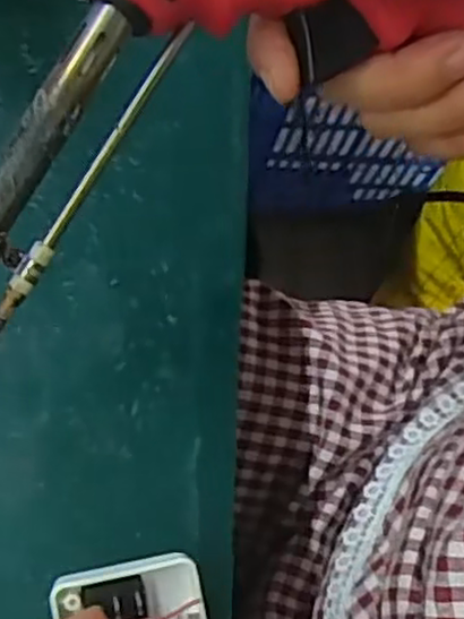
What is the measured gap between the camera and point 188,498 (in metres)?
0.288

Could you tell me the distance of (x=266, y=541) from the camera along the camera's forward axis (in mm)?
415

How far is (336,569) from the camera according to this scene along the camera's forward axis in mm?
362

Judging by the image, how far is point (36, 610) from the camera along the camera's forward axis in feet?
0.840

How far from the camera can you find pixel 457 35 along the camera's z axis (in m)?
0.246

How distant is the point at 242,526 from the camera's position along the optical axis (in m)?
0.427

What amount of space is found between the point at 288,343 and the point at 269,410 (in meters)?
0.040

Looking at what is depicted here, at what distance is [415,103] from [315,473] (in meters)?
0.210

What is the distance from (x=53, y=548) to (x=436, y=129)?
185 millimetres

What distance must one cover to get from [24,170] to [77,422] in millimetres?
113

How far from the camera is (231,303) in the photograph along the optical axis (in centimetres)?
33.3

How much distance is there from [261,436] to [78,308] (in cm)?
14.1

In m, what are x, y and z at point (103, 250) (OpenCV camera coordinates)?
(-0.054, -0.024, 0.332)

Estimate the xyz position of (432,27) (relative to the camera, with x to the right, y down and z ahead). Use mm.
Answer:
(56, -80, 248)

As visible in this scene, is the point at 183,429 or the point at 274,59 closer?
the point at 274,59

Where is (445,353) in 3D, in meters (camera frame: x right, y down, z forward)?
(0.114, 0.026, 0.452)

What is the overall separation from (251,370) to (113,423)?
0.443 ft

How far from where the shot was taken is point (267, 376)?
1.383 feet

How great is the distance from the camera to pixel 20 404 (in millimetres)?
293
